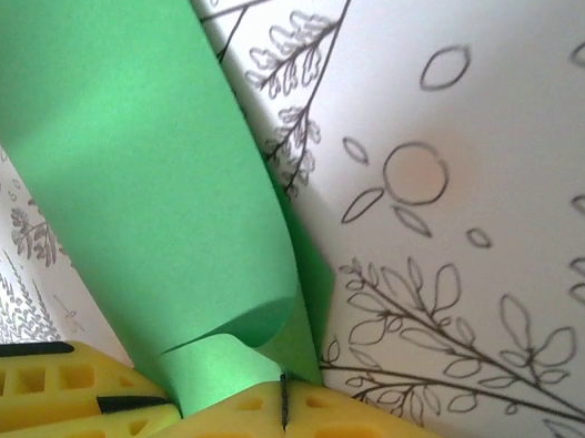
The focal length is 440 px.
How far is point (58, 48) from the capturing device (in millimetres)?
98

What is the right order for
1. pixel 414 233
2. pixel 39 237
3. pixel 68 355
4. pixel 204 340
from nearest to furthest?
pixel 414 233 → pixel 204 340 → pixel 68 355 → pixel 39 237

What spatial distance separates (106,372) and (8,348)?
0.031 metres

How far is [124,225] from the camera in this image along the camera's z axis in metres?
0.111

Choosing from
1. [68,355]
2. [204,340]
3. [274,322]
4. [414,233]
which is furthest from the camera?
[68,355]

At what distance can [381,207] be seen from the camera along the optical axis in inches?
2.54

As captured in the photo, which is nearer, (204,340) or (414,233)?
(414,233)

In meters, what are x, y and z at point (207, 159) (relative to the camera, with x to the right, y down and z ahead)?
(-0.016, -0.011, 0.083)

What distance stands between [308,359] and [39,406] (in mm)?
83

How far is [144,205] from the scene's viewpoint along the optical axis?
0.333 ft

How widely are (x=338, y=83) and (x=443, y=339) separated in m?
0.041

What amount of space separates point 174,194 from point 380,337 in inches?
2.02

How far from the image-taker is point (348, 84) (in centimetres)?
6.2

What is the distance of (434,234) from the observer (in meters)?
0.061

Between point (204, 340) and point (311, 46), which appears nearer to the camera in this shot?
point (311, 46)

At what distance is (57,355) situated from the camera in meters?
0.132

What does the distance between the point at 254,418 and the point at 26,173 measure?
0.114m

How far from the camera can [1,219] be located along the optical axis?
181 mm

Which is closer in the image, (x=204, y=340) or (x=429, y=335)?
(x=429, y=335)

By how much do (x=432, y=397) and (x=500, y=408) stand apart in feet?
0.034

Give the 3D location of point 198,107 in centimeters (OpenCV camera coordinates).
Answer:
(-1.7, -2.0, 7.9)

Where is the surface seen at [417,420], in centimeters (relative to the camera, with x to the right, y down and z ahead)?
(2.1, 3.5, 7.3)

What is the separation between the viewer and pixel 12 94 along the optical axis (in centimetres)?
11.9
